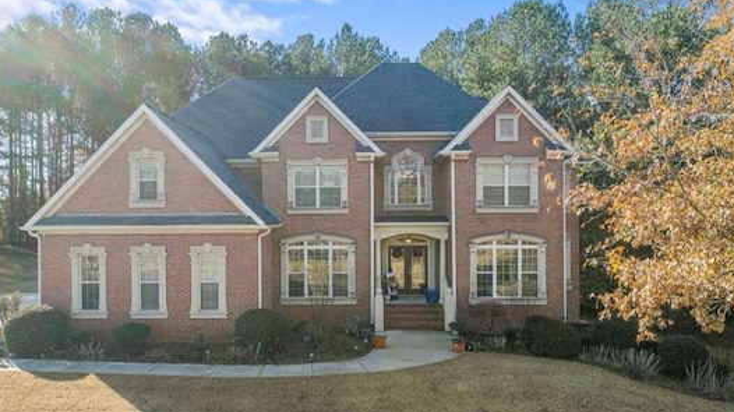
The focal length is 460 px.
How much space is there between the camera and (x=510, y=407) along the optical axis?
10050 mm

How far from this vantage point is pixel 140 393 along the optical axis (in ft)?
34.5

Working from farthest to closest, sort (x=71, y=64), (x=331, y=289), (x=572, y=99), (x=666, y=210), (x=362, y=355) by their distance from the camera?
(x=71, y=64) > (x=572, y=99) > (x=331, y=289) > (x=362, y=355) > (x=666, y=210)

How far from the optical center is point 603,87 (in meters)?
8.85

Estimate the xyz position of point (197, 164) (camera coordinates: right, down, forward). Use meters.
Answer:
(-5.75, -1.41, 15.39)

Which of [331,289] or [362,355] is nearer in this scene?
[362,355]

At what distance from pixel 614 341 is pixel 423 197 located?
28.2 feet

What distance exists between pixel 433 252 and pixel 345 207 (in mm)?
4725

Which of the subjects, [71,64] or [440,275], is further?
[71,64]

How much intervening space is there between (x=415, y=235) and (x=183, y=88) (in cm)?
3560

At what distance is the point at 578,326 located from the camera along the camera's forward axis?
697 inches

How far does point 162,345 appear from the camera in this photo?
1449 centimetres

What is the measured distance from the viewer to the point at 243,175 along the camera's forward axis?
19.3 m

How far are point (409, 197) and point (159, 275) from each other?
33.5ft

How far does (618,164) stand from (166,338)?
45.6 ft

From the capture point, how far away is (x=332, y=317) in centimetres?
1755

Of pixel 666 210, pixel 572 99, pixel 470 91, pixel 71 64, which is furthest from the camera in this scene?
pixel 71 64

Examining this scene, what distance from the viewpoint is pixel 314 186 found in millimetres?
17999

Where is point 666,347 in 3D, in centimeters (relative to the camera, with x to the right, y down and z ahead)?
(852, 403, 1353)

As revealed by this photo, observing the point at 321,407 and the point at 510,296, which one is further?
the point at 510,296

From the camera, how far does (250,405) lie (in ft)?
32.2

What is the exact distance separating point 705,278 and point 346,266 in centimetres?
1264

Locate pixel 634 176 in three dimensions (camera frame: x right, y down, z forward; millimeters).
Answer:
(4201, -459, 7494)
